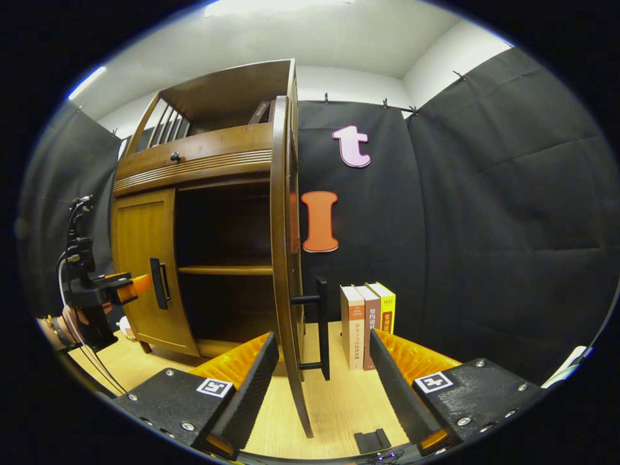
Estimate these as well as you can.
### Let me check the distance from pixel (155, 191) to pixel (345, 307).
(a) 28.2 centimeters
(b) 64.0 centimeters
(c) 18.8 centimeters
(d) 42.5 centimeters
(b) 64.0 centimeters

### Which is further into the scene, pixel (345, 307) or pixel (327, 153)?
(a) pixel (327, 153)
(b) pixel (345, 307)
(a) pixel (327, 153)

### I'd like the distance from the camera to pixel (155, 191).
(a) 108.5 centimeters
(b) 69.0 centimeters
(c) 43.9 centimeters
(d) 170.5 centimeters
(c) 43.9 centimeters

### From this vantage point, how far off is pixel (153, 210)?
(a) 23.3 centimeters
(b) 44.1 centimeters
(b) 44.1 centimeters

